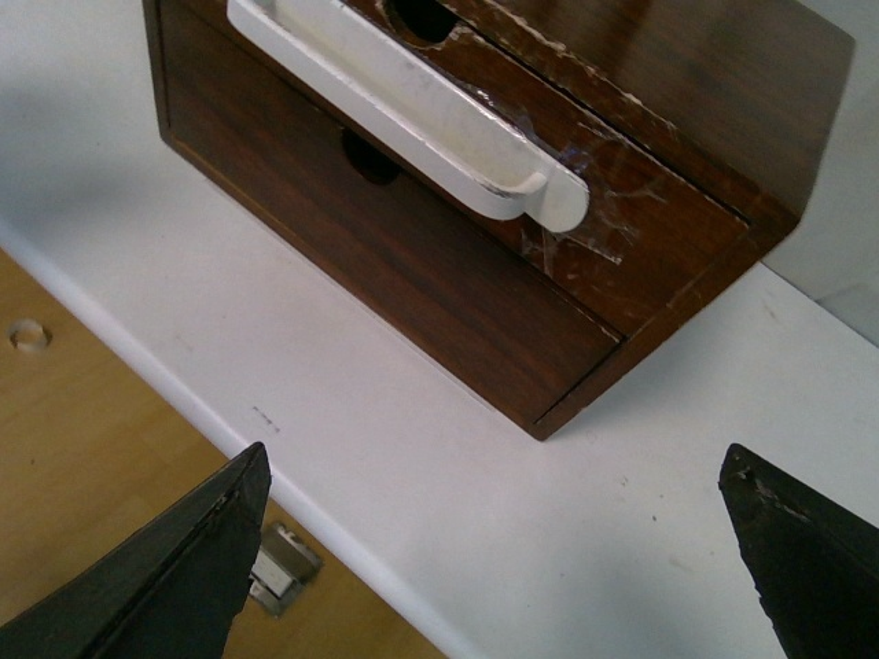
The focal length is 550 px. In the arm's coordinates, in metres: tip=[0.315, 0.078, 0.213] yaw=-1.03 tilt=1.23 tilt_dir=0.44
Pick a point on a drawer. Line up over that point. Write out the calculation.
Drawer: pixel (659, 234)
Where the gripper would land: (315, 655)
Offset right in the image ≈ 0.094 m
Offset up in the image ≈ 0.129 m
Image right, in the arm's axes = (cos(yaw), sin(yaw)) = (cos(-1.03), sin(-1.03)) = (0.515, -0.857)
Image up, in the arm's axes = (-sin(yaw), cos(yaw)) = (0.857, 0.515)
Move = offset right × image right + offset up × image up = 0.094 × (0.515, -0.857) + 0.129 × (0.857, 0.515) = (0.159, -0.014) m
New position = tip + move = (0.315, 0.078) + (0.159, -0.014) = (0.474, 0.064) m
Length of the move = √(0.159² + (-0.014)²) = 0.160 m
Lined up before moving (within 0.02 m)? 0.160 ≥ 0.02, so no
